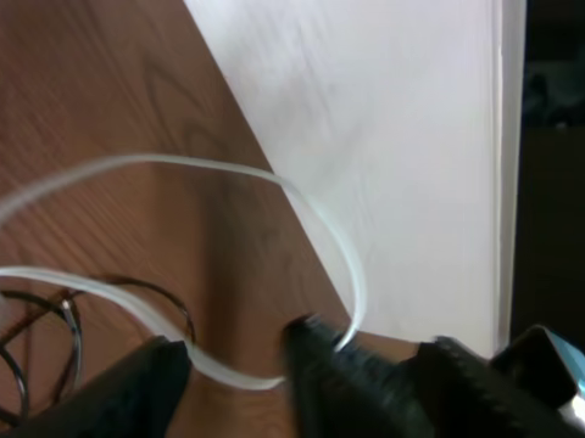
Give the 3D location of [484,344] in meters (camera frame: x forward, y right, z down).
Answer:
(0.912, 0.451, 0.296)

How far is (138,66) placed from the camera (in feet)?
1.488

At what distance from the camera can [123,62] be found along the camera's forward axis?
0.437 m

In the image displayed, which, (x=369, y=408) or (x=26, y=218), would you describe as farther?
(x=26, y=218)

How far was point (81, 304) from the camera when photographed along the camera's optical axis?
0.419 m

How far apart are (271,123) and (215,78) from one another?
0.106m

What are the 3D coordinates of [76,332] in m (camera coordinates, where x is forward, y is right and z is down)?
(0.416, -0.225, 0.119)

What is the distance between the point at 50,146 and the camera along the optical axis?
0.380 m

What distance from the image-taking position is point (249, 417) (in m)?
0.700

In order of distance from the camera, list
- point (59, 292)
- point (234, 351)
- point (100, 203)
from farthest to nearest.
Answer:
point (234, 351) → point (100, 203) → point (59, 292)

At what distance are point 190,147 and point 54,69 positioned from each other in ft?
0.609

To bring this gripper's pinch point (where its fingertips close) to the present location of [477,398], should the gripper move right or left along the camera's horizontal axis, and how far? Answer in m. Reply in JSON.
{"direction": "right", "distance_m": 0.032}

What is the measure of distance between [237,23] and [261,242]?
0.346 meters

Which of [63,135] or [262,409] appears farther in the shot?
[262,409]

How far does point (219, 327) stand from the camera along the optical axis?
61.2cm

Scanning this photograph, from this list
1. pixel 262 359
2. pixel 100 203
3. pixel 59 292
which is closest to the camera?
pixel 59 292

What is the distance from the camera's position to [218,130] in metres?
0.574

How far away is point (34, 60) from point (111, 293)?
0.246 m

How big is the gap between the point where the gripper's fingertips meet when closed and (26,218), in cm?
36.7

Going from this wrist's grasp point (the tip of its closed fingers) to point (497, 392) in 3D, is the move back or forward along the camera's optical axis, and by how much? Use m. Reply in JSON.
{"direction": "back", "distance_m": 0.029}

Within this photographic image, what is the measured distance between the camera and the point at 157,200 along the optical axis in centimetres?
49.2

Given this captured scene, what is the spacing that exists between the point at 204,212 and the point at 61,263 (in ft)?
0.665

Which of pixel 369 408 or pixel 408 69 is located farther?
pixel 408 69

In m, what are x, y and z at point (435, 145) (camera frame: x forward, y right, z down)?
(0.526, 0.192, -0.099)

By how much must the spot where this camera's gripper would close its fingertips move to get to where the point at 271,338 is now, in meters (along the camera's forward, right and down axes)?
(0.644, -0.041, 0.190)

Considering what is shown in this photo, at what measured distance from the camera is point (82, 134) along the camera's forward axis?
1.329ft

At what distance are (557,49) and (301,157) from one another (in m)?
1.604
